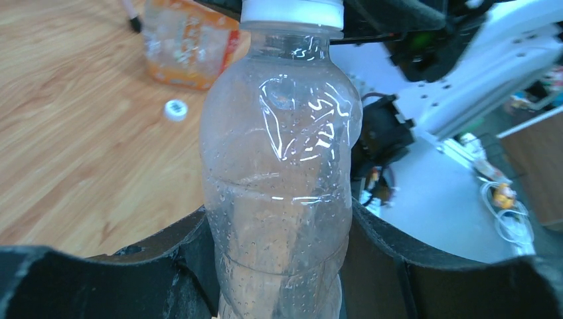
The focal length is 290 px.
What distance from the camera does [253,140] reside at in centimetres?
7.8

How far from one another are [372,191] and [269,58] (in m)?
0.481

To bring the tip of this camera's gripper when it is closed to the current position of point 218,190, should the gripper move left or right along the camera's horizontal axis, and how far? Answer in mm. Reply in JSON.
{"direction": "left", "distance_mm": 19}

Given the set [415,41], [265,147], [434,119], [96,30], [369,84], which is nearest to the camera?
[265,147]

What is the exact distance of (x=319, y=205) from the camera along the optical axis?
0.269 feet

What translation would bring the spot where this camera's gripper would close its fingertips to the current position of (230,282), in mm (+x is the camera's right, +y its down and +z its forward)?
(-17, 23, -54)

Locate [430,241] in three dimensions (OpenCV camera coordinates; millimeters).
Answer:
(265, 146, 525)

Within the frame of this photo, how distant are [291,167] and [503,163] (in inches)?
127.47

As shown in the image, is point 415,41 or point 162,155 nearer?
point 415,41

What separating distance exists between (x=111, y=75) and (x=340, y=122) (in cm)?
42.2

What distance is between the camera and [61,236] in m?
0.277

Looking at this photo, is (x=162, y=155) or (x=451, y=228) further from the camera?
(x=451, y=228)

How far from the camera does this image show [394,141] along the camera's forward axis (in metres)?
0.411

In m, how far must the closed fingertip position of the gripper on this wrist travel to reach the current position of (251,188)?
0.071

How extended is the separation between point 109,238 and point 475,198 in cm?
75.6

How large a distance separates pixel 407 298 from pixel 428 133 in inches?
29.87

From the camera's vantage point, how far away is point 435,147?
28.90 inches

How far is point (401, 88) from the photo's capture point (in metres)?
0.717

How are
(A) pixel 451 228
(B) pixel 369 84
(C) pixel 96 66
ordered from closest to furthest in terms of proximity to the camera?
1. (C) pixel 96 66
2. (A) pixel 451 228
3. (B) pixel 369 84

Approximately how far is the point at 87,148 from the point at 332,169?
1.152 ft

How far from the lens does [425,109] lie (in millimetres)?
653

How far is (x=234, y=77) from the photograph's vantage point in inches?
3.23

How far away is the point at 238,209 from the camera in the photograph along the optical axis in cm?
8.2

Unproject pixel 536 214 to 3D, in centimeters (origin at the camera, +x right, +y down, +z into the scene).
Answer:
(237.7, 50.2, 270.4)

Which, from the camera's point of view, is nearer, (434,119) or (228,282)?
(228,282)

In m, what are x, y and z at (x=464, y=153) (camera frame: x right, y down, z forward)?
(0.486, -0.025, 0.779)

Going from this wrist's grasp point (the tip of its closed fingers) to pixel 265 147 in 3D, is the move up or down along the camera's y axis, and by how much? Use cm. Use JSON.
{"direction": "up", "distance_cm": 2.2}
